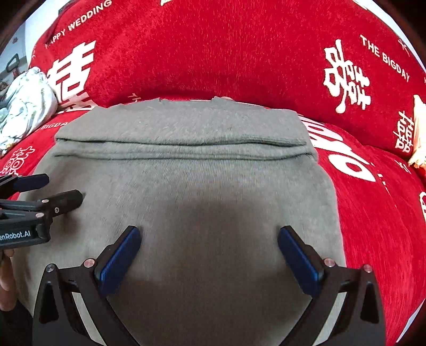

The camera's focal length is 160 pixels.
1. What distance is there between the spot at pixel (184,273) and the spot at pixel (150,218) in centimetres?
5.0
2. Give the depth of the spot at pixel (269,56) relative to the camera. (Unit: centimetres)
25.2
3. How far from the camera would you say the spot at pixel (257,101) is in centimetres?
34.3
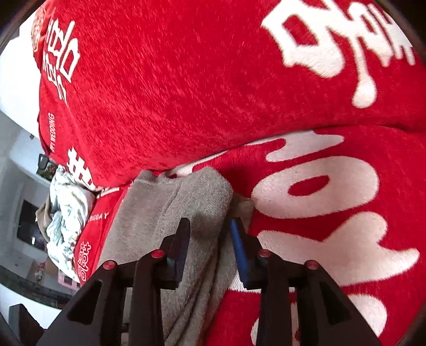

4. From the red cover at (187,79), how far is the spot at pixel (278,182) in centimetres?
14.1
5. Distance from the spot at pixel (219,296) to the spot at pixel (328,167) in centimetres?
16.7
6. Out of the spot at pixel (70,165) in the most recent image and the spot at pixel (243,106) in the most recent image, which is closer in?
spot at pixel (243,106) in the most recent image
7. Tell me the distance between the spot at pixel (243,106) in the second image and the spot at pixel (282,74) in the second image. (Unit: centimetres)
5.0
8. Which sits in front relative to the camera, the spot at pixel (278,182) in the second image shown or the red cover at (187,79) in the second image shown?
red cover at (187,79) in the second image shown
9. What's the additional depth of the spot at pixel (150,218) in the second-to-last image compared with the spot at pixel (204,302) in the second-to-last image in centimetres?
3.9
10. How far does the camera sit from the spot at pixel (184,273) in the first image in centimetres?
9.1
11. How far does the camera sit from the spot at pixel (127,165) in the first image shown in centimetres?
15.8
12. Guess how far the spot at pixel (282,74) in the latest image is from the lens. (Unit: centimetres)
10.3
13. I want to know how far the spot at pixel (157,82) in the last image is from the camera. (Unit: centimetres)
14.3
